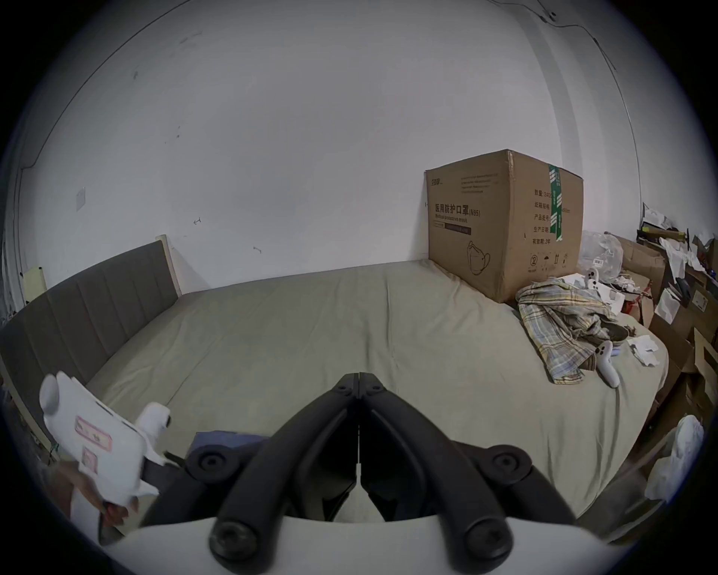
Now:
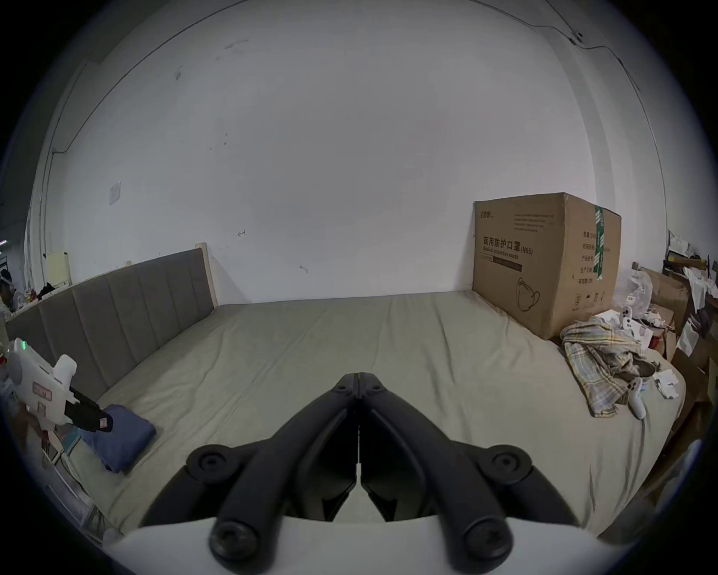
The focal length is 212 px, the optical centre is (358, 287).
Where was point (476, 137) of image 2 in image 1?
[427, 107]
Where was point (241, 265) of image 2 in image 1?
[199, 252]
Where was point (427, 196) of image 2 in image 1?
[374, 167]
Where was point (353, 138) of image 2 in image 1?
[298, 117]
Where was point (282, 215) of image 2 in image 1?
[233, 198]
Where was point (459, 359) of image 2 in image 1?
[398, 323]
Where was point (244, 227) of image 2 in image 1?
[199, 215]
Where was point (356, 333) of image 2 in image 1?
[301, 304]
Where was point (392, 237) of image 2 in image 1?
[341, 210]
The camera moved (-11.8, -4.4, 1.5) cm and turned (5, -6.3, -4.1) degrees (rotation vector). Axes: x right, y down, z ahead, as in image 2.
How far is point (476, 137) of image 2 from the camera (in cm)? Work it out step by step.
Match in image 1: (427, 107)
Lens distortion: too large to triangulate
Depth by eye ≈ 86.2 cm
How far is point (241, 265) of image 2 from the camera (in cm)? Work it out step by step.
Match in image 1: (199, 252)
Lens distortion: too large to triangulate
Depth by eye ≈ 104.9 cm
